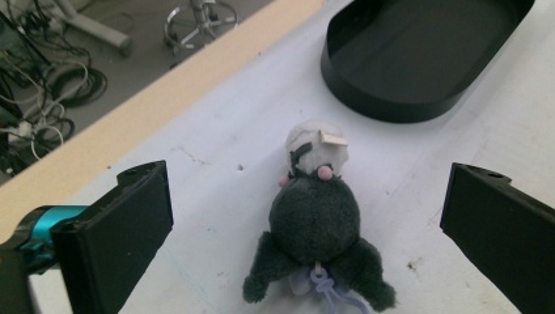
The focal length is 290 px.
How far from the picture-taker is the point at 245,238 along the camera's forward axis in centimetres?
22.3

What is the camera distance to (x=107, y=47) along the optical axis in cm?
129.4

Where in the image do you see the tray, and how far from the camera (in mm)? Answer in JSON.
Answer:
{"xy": [393, 104], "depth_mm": 248}

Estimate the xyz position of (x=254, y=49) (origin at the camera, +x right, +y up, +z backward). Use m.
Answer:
(-0.029, 0.136, -0.357)

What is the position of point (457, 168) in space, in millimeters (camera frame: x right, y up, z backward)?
(58, -4, -91)

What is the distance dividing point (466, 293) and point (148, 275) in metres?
0.230

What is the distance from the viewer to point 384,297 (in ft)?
0.552

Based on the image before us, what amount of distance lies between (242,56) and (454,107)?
0.242 metres

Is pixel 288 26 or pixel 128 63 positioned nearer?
pixel 288 26

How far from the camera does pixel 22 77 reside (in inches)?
47.73

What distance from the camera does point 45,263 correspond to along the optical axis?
6.8 cm

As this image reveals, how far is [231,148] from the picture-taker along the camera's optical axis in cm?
26.5

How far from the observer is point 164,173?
0.291 feet

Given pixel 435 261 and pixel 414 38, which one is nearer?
pixel 435 261

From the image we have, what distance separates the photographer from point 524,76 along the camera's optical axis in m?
0.295

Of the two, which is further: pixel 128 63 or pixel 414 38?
pixel 128 63

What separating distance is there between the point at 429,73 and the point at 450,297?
21.8 cm

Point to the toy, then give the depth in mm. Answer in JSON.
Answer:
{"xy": [314, 216], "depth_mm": 175}

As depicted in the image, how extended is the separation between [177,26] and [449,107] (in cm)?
135.4
